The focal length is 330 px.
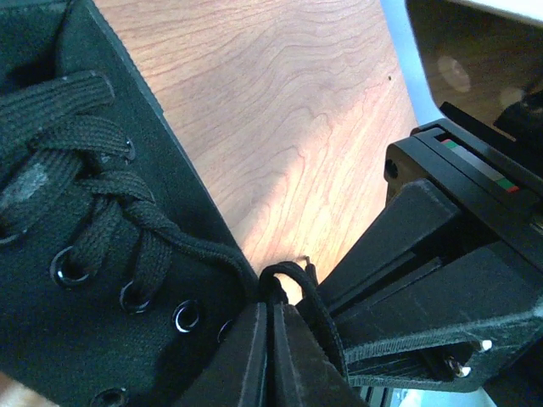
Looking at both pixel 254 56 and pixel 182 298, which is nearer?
pixel 182 298

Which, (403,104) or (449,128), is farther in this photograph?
(403,104)

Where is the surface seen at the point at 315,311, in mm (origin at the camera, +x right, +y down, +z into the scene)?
(13, 30, 92)

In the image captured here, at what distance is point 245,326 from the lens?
7.4 centimetres

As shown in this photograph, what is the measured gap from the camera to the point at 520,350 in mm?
94

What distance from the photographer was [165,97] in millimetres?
153

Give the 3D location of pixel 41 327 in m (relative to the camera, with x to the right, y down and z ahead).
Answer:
(-0.049, 0.026, 0.070)

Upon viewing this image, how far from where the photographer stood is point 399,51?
483 millimetres

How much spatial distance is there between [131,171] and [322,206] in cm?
18.0

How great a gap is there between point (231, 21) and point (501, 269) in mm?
191

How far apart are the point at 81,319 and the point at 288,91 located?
0.204 m

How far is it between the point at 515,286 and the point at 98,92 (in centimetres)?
11.1

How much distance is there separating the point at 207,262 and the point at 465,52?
0.078 meters

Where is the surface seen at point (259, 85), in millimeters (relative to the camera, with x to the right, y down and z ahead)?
(-6, -77, 211)

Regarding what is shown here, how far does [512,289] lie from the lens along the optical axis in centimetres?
7.6

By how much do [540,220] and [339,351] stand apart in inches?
2.60

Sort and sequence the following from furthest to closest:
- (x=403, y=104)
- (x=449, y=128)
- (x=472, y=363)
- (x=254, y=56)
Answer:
(x=403, y=104) → (x=254, y=56) → (x=449, y=128) → (x=472, y=363)

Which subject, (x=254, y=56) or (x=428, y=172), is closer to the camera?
(x=428, y=172)

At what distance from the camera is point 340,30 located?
330 mm

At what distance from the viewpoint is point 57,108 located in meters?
0.072

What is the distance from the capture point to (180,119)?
15.9cm

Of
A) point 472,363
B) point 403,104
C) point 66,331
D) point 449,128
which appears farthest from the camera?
point 403,104

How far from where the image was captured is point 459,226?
96 millimetres
